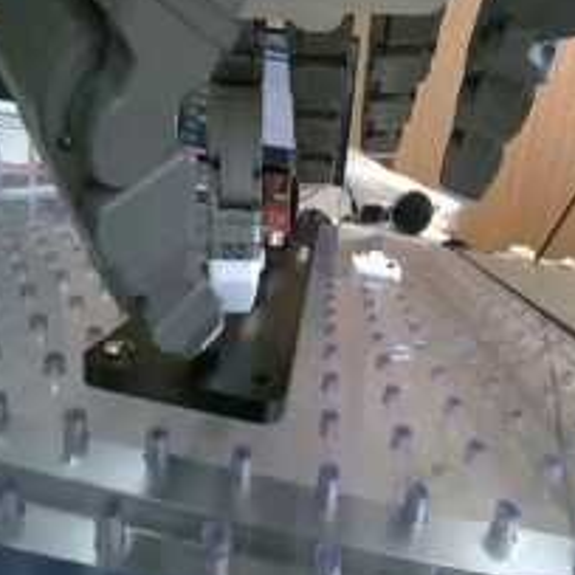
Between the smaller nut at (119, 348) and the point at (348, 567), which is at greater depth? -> The smaller nut at (119, 348) lies farther out.
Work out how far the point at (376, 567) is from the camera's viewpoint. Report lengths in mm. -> 85 millimetres or so.
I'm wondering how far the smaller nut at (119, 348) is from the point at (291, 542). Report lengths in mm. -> Estimated: 81 millimetres.
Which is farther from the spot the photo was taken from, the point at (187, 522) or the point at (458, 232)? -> The point at (458, 232) is more distant.
